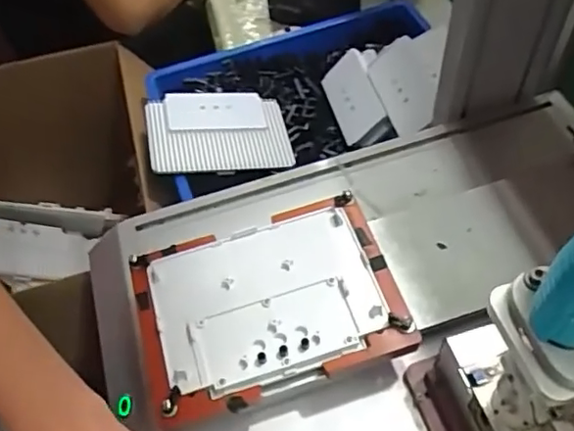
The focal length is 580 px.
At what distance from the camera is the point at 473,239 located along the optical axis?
0.547m

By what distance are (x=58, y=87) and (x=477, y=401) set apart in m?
0.874

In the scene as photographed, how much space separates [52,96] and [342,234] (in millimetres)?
715

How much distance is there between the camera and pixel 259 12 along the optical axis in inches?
42.47

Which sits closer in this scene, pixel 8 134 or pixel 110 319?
pixel 110 319

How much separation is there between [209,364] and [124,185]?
0.672 meters

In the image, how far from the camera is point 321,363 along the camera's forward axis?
0.466 meters

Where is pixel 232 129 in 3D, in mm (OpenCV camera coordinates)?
(-75, -118, 796)

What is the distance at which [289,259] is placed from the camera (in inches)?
20.22

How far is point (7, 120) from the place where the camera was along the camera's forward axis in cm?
106.4

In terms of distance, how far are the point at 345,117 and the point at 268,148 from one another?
0.394ft

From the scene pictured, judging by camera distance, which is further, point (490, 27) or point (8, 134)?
point (8, 134)

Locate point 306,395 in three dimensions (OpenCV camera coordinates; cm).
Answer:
(1.7, 15.7, 50.6)

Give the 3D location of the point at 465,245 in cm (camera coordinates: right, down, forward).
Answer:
(16.8, 2.8, 54.5)

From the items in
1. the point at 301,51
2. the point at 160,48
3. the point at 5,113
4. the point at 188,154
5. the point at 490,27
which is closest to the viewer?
the point at 490,27

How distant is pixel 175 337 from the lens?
0.483 m

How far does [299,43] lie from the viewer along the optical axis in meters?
0.940

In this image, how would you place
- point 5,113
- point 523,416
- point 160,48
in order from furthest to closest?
point 160,48 > point 5,113 > point 523,416

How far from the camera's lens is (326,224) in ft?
1.759

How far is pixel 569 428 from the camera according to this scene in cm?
40.5

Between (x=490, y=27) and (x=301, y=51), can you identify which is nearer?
(x=490, y=27)

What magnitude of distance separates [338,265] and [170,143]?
1.148 ft

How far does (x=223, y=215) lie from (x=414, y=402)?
274 millimetres
